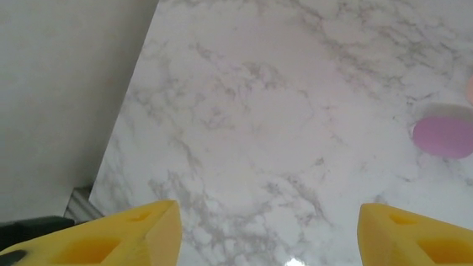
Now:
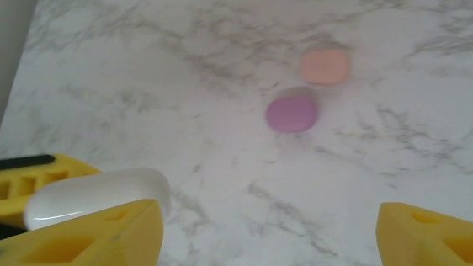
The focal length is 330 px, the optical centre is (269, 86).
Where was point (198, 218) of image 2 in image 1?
[313, 210]
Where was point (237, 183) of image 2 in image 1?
[363, 190]
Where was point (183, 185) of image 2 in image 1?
[302, 174]
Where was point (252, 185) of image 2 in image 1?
[380, 197]
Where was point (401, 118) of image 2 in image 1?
out of view
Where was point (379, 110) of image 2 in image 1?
out of view
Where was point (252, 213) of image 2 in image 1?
hidden
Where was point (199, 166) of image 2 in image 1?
[322, 160]
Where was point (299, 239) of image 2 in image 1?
out of view
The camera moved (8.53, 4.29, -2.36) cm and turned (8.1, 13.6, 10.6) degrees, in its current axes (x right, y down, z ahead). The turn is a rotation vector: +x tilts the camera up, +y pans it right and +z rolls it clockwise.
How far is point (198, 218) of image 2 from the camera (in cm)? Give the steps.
Match in image 1: (313, 210)
Lens distortion: small
Corrected for the turn = (313, 210) rotated by (-8.1, -13.6, -10.6) degrees = (263, 261)
Shift in x = 263 - 198 = 65 px
Pixels from centre = 263 - 269 = -6 px
Depth = (focal length × move right - pixels from centre × move ahead) / shift = (330 × 8.53 - (-6) × (-2.36)) / 65 = (2814.9 - 14.16) / 65 = 2800.74 / 65 = 43.1 cm
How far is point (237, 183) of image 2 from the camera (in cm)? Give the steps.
Match in image 1: (363, 190)
Lens distortion: small
Corrected for the turn = (363, 190) rotated by (-8.1, -13.6, -10.6) degrees = (307, 225)
Shift in x = 307 - 237 = 70 px
Pixels from centre = 307 - 269 = 38 px
Depth = (focal length × move right - pixels from centre × move ahead) / shift = (330 × 8.53 - 38 × (-2.36)) / 70 = (2814.9 - (-89.68)) / 70 = 2904.58 / 70 = 41.5 cm
